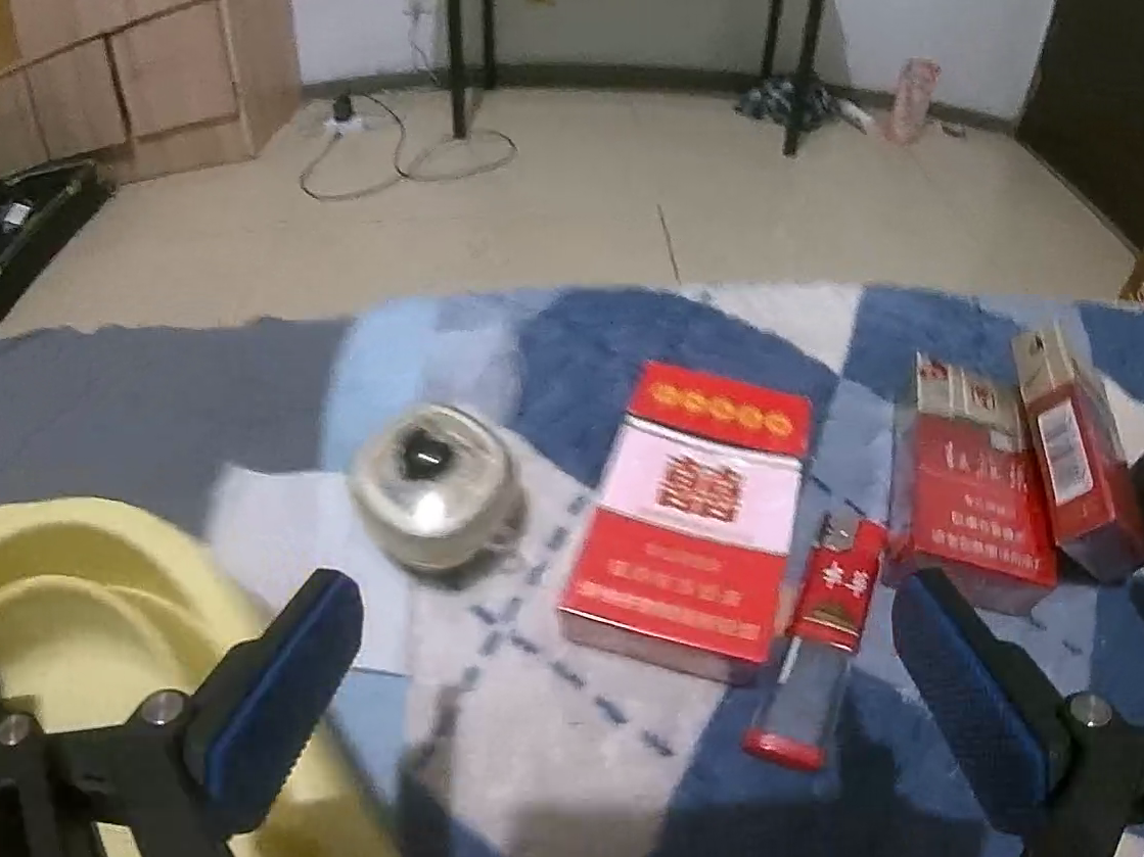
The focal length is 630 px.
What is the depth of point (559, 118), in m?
1.503
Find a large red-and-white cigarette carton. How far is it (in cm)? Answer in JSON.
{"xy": [683, 514], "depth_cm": 16.7}
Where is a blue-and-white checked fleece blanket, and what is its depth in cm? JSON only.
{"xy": [528, 836], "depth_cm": 12.8}
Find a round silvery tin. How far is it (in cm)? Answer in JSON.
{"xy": [437, 484], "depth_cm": 16.1}
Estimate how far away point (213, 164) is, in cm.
132.3
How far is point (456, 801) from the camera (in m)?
0.132
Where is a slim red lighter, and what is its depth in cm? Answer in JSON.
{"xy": [821, 625], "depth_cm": 15.9}
